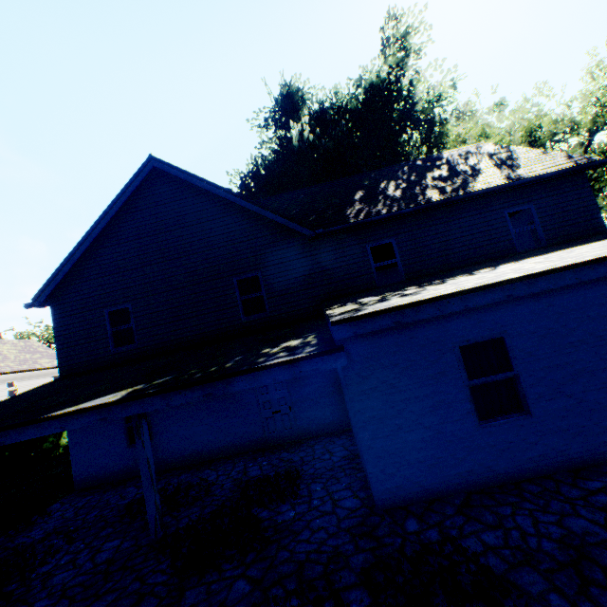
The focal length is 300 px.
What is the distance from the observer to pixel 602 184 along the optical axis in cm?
1880

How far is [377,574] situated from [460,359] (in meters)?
3.54

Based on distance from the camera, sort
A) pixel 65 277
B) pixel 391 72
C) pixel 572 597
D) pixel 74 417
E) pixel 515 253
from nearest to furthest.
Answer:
pixel 572 597 → pixel 74 417 → pixel 515 253 → pixel 65 277 → pixel 391 72

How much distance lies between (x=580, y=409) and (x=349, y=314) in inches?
172

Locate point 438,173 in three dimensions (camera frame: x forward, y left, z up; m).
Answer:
(13.51, -6.02, 5.80)

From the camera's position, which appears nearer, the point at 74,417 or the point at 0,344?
the point at 74,417

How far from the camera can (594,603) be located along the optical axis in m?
3.05

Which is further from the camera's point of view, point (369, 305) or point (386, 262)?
point (386, 262)

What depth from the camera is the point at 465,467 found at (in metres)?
5.38

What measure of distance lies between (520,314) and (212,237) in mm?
9796

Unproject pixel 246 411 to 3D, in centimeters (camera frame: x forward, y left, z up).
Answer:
(1064, 201, -377)

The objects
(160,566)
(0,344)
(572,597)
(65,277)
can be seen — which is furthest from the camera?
(0,344)

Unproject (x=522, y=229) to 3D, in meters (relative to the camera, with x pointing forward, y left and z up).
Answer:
(10.74, -7.74, 2.60)

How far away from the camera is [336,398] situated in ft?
34.4

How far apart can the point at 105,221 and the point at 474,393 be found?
509 inches

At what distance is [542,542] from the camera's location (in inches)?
155

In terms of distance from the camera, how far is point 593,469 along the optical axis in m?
5.15

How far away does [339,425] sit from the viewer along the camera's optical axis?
10.4m

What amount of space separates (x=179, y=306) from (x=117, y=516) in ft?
20.8

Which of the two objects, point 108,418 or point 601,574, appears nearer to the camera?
point 601,574

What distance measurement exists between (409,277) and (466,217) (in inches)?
118

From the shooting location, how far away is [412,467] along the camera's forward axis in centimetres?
543

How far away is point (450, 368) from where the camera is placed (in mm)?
5578
